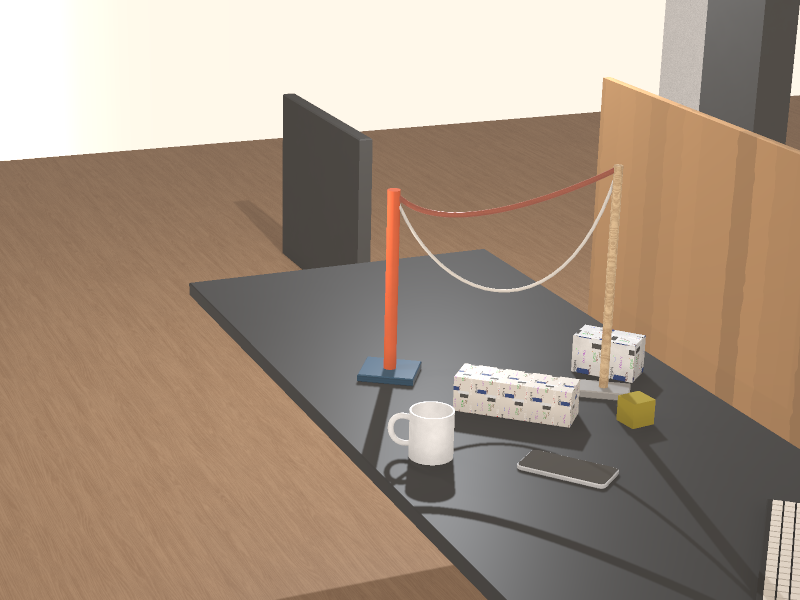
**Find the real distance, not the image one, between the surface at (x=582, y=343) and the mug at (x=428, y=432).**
52 centimeters

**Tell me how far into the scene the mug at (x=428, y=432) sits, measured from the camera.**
282 centimeters

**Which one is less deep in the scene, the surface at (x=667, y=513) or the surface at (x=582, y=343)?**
the surface at (x=667, y=513)

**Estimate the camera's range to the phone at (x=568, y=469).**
282 centimeters

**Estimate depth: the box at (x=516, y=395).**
302 centimeters

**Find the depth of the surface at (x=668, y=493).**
276 centimeters

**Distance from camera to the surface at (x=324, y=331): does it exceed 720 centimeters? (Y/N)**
N

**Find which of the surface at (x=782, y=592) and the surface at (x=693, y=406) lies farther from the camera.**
the surface at (x=693, y=406)

